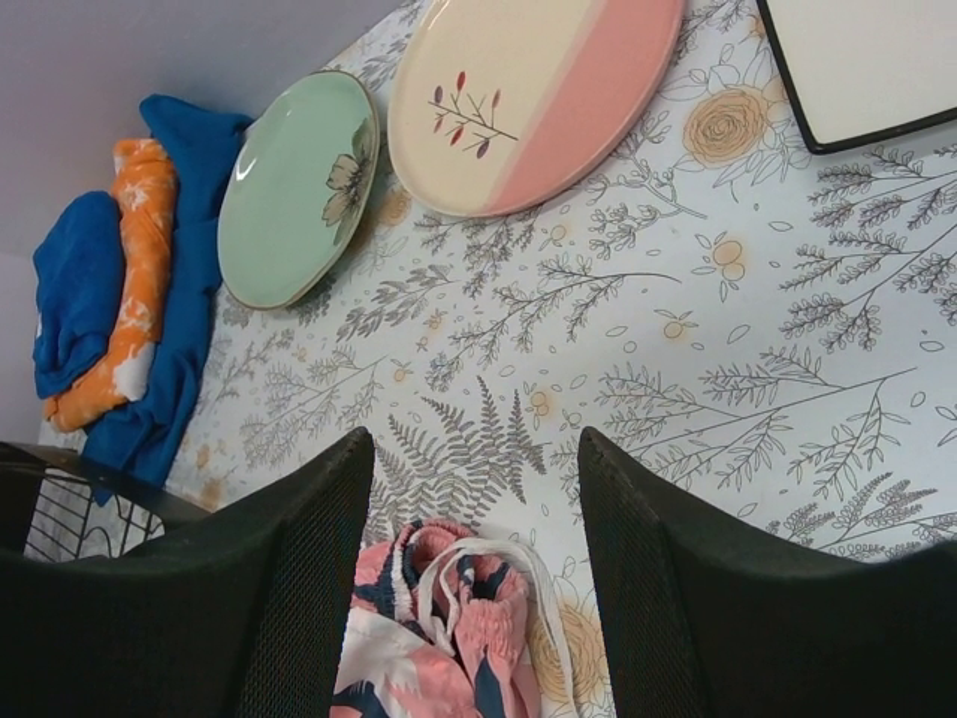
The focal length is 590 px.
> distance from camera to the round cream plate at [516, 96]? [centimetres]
35.7
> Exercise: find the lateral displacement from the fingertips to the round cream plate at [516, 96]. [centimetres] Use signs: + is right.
2.3
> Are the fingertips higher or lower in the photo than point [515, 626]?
Higher
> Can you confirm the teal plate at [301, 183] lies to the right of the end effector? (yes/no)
No
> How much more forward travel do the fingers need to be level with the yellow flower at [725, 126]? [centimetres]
18.8
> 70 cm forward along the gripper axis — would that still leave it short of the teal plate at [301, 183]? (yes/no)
No
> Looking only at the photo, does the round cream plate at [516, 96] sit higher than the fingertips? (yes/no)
Yes
